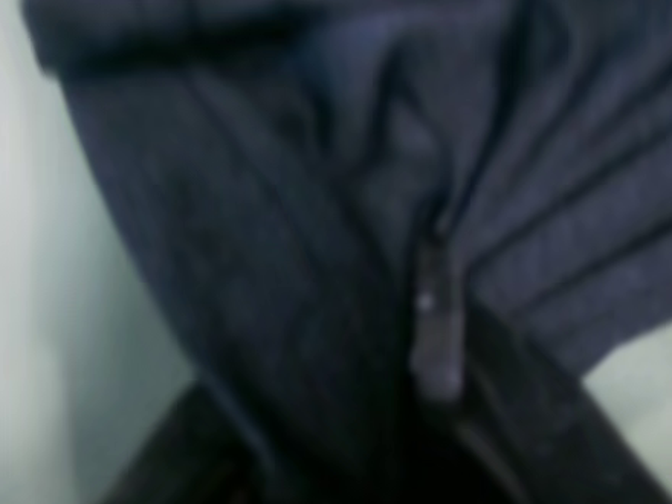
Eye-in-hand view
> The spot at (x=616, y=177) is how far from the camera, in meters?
About 0.129 m.
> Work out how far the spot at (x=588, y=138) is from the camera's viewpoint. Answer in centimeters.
About 12.9 cm.
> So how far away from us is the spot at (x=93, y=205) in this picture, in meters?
About 0.157 m.
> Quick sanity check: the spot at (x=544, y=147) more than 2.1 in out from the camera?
Yes.
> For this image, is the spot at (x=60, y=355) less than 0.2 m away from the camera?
Yes.
